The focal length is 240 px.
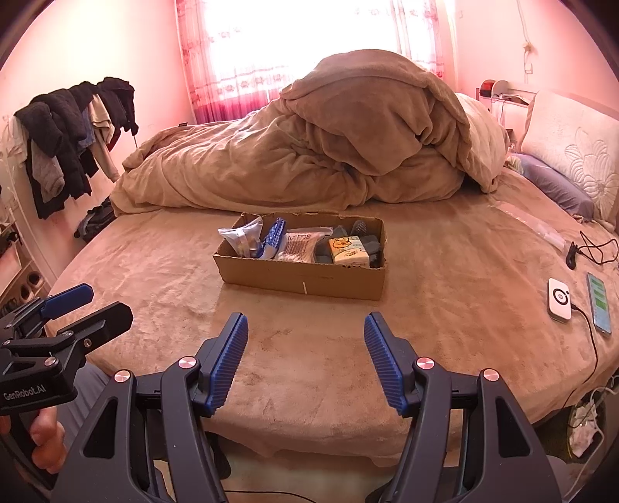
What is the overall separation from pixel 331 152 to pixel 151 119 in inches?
97.29

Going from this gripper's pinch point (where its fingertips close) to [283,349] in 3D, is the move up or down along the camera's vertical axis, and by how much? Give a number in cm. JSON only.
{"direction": "down", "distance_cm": 8.7}

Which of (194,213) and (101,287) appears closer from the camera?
(101,287)

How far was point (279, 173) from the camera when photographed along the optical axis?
52.1 cm

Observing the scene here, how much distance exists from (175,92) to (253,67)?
38.97 inches

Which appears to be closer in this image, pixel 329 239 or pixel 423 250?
pixel 329 239

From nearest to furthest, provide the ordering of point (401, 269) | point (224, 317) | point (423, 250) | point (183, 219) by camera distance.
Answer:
point (224, 317) < point (401, 269) < point (423, 250) < point (183, 219)

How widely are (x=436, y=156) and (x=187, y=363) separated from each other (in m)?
0.636

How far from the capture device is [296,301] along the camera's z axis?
347 mm

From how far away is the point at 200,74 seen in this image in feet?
7.039

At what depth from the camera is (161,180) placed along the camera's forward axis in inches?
24.79

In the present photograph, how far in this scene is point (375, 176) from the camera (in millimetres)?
526

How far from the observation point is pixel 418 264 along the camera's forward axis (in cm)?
37.6

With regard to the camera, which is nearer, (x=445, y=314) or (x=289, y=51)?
(x=445, y=314)

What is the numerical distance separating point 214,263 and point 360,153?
372mm

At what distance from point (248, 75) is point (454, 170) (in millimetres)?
2689

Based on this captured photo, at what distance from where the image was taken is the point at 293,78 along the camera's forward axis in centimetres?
215.3

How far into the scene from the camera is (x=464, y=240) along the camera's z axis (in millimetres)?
419

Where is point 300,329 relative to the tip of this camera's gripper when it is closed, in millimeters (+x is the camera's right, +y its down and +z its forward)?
(-8, 65, 180)

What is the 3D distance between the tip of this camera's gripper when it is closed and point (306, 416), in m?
0.178

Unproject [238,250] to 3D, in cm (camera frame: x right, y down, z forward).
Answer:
(-10.7, -0.5, 37.3)

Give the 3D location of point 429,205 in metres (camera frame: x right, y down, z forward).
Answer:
(0.316, -0.124, 0.547)

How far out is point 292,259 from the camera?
0.332 meters

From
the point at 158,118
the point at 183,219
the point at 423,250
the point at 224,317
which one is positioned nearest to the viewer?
the point at 224,317

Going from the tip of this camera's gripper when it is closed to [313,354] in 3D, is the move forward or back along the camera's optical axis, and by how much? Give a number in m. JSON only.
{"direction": "forward", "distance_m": 0.152}

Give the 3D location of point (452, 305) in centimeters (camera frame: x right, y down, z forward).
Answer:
(21.5, 7.5, 29.9)

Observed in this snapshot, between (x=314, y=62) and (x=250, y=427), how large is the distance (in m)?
2.928
